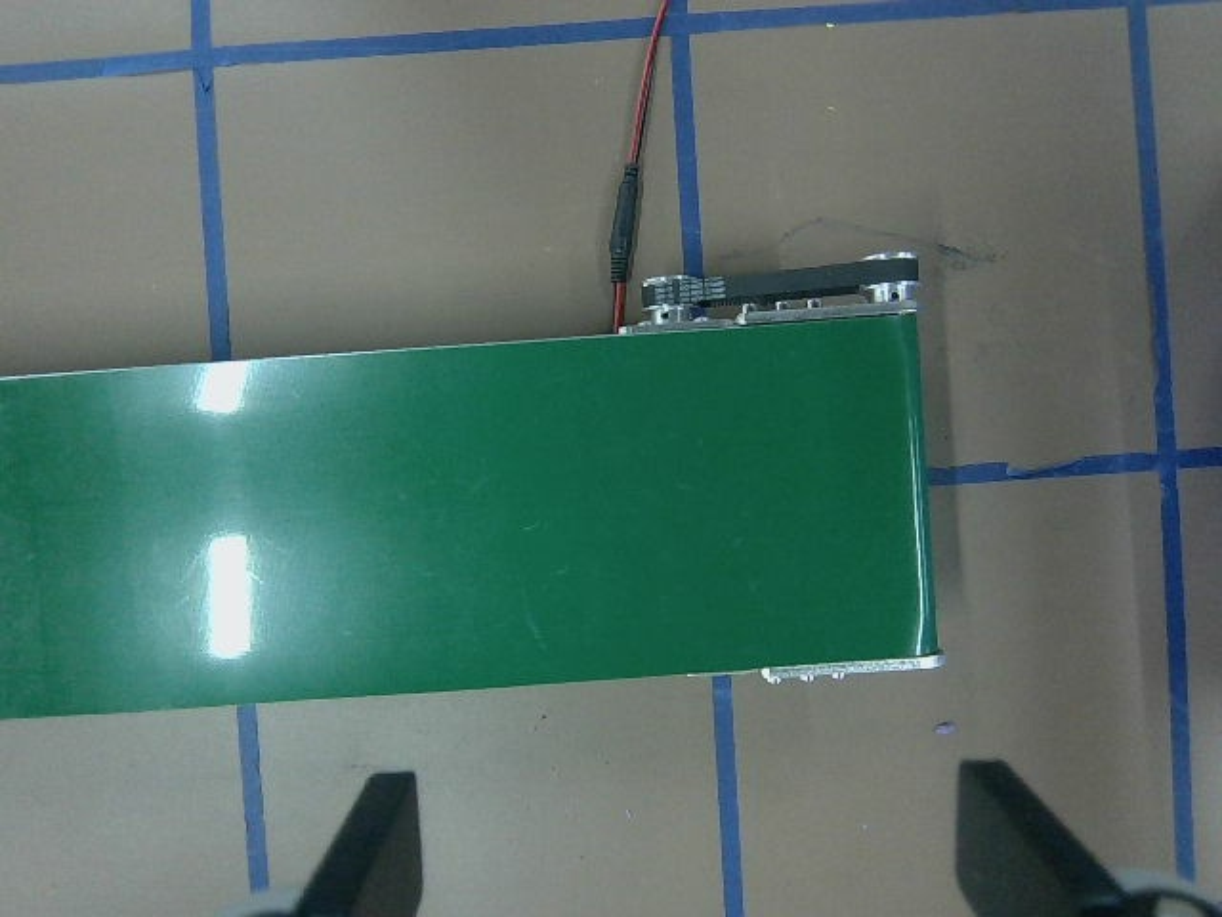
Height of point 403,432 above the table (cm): 6
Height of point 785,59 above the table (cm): 0
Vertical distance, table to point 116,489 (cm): 6
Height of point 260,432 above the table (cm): 6
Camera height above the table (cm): 45
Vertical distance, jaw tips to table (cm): 30
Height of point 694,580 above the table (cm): 7
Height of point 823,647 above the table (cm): 7
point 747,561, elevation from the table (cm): 7
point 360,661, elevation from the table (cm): 7
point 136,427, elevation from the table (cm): 7
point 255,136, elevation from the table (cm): 0
